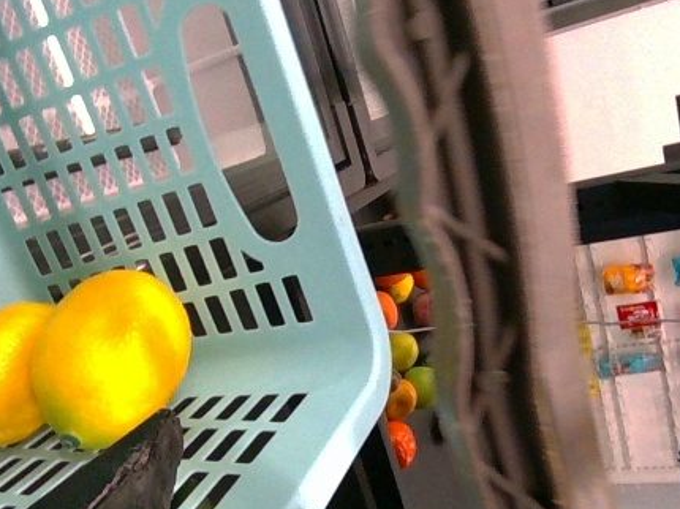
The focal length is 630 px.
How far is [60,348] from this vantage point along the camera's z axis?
0.905ft

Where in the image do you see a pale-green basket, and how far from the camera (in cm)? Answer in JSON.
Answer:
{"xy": [266, 440], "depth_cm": 26.1}

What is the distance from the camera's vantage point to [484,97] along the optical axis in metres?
0.079

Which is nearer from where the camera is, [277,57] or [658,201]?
[277,57]

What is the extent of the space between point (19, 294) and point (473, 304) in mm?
327

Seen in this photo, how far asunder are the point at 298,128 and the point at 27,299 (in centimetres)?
18.4

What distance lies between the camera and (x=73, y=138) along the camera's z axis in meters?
0.318

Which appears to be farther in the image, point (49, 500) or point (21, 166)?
point (21, 166)

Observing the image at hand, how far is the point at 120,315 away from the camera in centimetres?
28.2

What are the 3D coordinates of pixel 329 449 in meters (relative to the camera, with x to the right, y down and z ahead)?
(-0.004, 0.078, 0.247)

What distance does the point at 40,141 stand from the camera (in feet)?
1.071

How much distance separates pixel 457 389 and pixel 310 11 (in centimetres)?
78.2

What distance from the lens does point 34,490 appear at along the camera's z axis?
268mm

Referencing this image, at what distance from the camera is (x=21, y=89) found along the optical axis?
318mm

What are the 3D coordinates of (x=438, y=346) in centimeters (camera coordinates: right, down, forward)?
(1.4, 1.3, 8.6)

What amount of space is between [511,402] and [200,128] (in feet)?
0.790

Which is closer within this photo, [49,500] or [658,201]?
[49,500]

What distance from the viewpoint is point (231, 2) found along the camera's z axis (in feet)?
0.901
